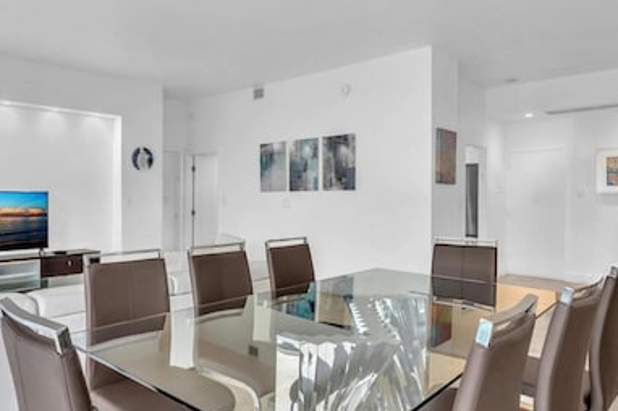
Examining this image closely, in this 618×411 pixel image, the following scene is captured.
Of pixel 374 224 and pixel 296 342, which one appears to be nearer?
pixel 296 342

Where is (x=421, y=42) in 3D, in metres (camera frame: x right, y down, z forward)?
(1.08, -1.59, 4.78)

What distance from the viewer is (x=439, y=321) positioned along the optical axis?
92.4 inches

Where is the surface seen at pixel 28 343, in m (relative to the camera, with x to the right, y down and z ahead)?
(-0.58, 0.29, 0.94)

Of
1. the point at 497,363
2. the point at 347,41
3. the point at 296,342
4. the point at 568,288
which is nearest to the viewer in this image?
the point at 497,363

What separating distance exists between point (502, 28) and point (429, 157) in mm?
1312

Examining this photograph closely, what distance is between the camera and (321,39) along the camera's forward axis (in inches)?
181

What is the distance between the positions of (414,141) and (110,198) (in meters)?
3.92

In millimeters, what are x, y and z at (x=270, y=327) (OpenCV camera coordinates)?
(-187, 579, 2258)

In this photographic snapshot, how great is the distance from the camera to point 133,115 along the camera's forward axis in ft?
20.1

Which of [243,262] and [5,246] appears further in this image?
[5,246]

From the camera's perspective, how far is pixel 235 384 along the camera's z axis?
5.31 ft

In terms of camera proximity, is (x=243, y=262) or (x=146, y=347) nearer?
(x=146, y=347)

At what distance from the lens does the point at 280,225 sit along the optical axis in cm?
628

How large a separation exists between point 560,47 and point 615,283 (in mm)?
3924

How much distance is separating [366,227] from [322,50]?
77.0 inches

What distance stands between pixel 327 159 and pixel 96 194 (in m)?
3.03

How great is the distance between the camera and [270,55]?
512cm

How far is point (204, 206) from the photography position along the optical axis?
299 inches

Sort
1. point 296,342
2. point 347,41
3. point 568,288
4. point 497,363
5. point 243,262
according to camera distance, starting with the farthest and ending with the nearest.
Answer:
point 347,41, point 243,262, point 296,342, point 568,288, point 497,363

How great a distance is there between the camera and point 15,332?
38.5 inches

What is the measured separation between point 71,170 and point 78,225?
2.29 ft

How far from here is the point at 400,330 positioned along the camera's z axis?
2.19 m
